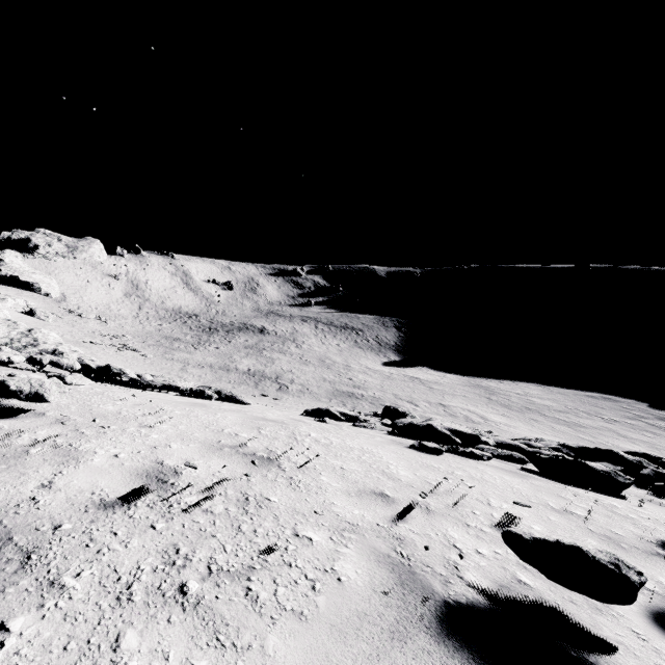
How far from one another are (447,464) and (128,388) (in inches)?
302

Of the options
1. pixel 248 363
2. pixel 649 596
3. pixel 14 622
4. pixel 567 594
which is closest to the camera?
pixel 14 622

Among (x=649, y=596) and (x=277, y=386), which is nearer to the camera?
(x=649, y=596)

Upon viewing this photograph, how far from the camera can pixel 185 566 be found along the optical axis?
1.91 meters

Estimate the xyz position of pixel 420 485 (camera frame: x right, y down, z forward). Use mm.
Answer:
(988, 1725, 3742)

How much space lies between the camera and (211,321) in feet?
239

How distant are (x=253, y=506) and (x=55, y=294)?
76057mm

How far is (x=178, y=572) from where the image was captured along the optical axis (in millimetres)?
1859

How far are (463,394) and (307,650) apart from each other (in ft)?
136

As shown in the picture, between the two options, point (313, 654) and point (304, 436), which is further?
point (304, 436)

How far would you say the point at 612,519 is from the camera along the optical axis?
12.6ft

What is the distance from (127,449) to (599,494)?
642 cm

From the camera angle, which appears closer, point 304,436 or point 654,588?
point 654,588

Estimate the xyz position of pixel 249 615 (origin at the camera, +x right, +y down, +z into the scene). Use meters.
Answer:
(-0.41, 1.41, 1.65)

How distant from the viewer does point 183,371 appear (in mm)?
34469

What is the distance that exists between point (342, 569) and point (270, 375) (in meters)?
37.1

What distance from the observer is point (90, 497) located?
243cm

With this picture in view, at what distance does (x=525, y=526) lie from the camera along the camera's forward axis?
10.5 ft

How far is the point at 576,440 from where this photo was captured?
26.9 metres

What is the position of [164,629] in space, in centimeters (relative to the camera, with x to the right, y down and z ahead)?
(-76, 134, 150)

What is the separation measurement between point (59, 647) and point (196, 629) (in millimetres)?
521

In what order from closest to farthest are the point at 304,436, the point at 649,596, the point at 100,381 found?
the point at 649,596 → the point at 304,436 → the point at 100,381

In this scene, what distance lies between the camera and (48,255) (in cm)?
7094
